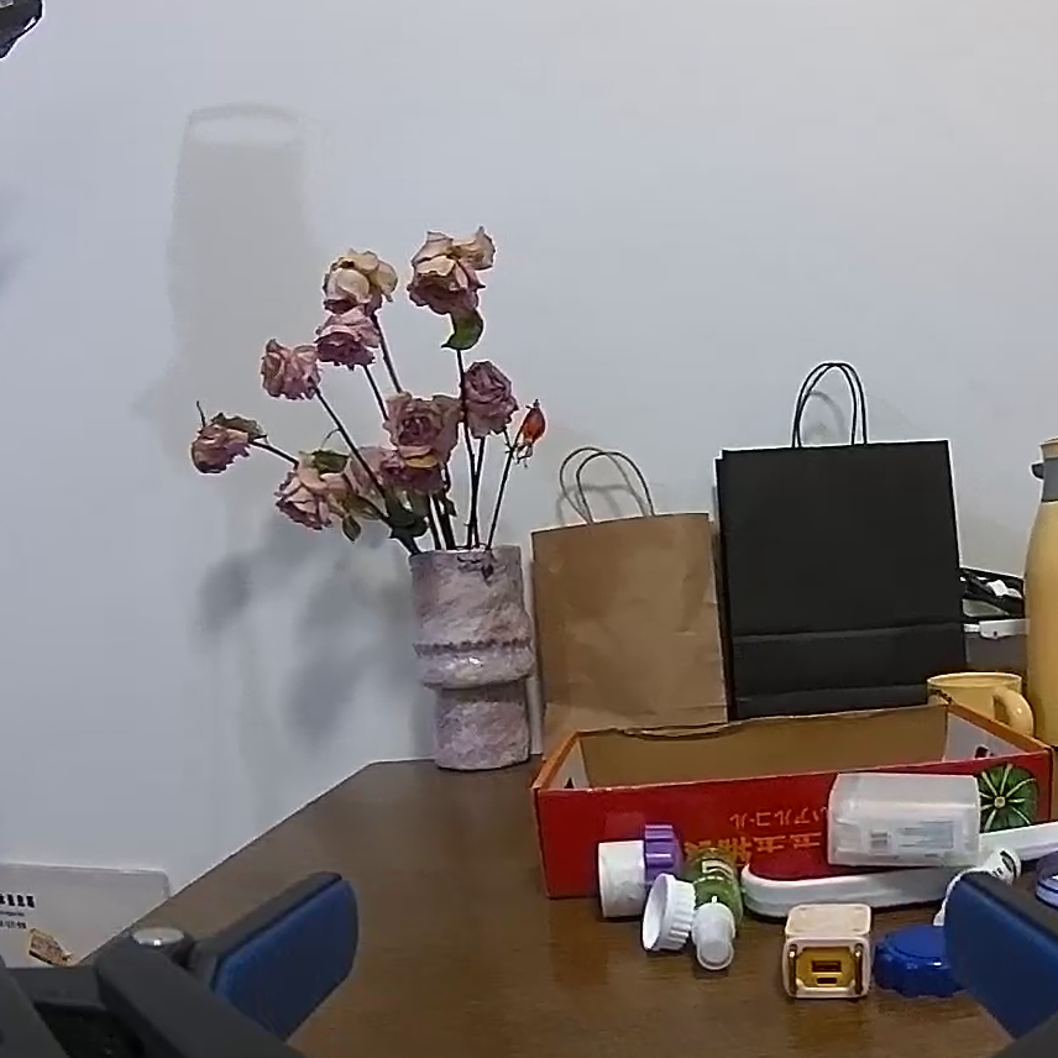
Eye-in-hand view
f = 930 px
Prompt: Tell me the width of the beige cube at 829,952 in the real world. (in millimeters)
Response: around 40 millimeters

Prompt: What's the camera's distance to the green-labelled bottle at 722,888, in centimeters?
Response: around 48.3 centimeters

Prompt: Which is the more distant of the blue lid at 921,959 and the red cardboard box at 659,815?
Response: the red cardboard box

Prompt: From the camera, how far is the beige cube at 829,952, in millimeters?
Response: around 397 millimeters

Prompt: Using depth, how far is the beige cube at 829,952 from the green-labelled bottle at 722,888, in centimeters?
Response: around 9.6 centimeters

